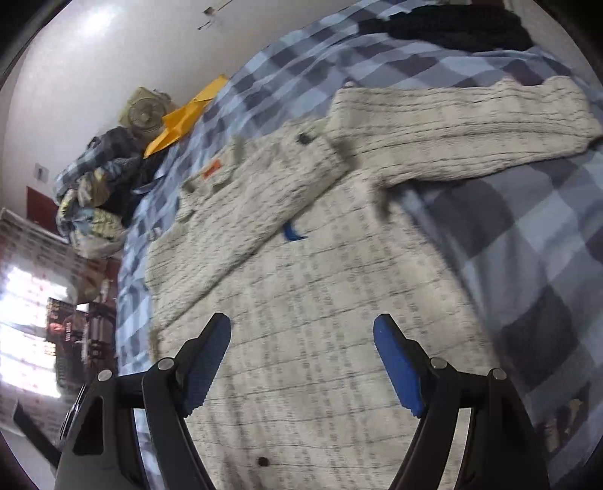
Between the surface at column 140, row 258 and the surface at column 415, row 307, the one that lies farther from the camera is the surface at column 140, row 258.
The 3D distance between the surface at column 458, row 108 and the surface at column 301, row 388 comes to 429 mm.
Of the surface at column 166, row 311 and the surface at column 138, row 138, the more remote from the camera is the surface at column 138, row 138.
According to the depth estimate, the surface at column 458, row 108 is 225 mm from the camera.
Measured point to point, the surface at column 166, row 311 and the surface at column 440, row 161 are 530 mm apart.
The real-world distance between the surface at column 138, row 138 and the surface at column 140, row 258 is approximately 1473 mm.
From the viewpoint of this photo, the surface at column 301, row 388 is 235 mm away.
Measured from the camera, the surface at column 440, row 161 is 222 mm away.
